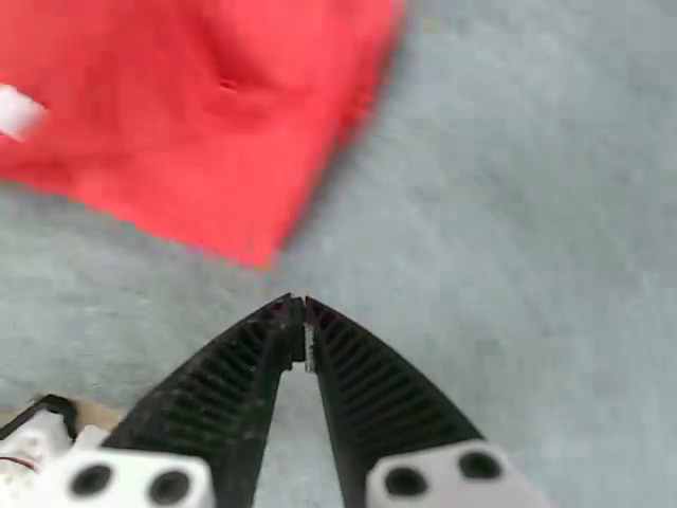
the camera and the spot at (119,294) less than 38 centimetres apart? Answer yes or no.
Yes

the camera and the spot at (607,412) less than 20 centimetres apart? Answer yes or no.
No

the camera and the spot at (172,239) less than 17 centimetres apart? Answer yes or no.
No

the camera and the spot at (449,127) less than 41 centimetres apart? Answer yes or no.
Yes

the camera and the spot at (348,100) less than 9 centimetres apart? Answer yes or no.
No

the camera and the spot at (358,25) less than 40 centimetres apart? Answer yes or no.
Yes

